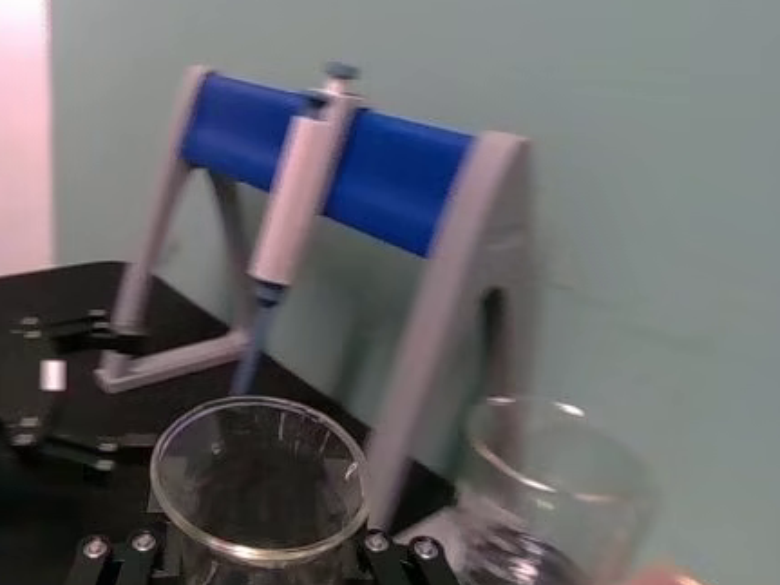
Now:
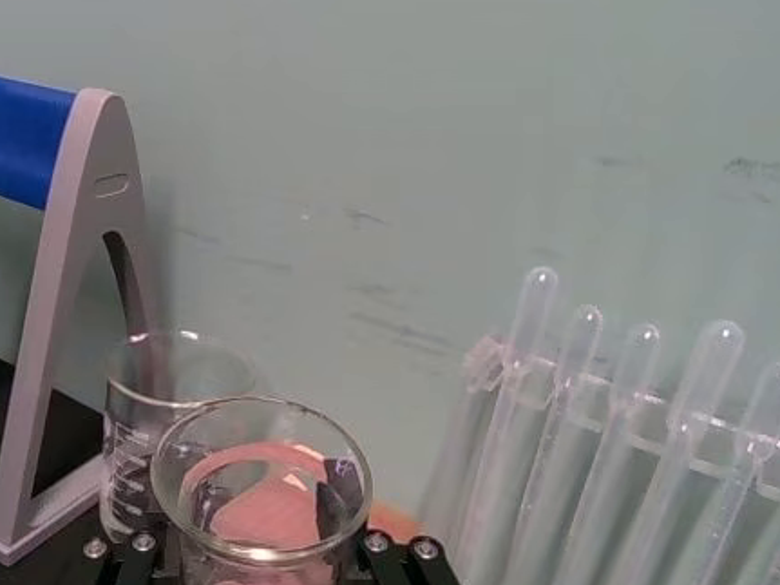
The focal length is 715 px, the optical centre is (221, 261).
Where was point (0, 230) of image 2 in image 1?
[336, 263]
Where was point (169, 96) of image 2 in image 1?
[561, 139]
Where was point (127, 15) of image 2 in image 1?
[518, 49]
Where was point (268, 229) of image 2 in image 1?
[680, 299]
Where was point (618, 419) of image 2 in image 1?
out of view
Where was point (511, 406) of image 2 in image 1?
out of view
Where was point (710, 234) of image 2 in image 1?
out of view
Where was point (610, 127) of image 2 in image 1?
out of view
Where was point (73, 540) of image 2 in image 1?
out of view
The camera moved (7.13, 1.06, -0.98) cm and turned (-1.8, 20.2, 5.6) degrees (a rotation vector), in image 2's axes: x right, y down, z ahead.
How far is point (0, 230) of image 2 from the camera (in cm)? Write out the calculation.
In image 1: (336, 263)
Lens distortion: small
With the camera's turn undone = (336, 263) rotated by (1.8, -20.2, -5.6) degrees = (80, 241)
Shift in x = 80 - 0 = 80 px
Pixels from centre = 80 - 221 = -141 px
Depth = (focal length · move right - pixels from centre · move ahead) / shift = (715 · 7.13 - (-141) · (-0.98)) / 80 = (5097.95 - 138.18) / 80 = 4959.77 / 80 = 62.0 cm
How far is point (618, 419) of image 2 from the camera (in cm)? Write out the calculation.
In image 1: out of view, so can't triangulate
Estimated depth ≈ 33.9 cm
